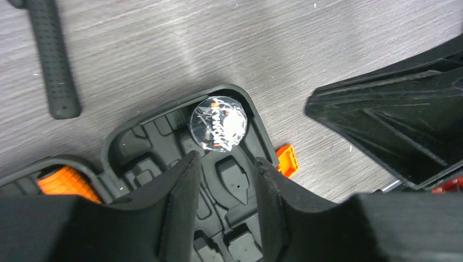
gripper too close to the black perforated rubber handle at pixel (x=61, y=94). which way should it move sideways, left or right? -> Right.
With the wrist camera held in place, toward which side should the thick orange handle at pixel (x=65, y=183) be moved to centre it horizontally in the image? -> Right.
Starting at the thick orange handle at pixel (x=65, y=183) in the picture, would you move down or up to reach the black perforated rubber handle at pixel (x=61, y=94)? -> Up.
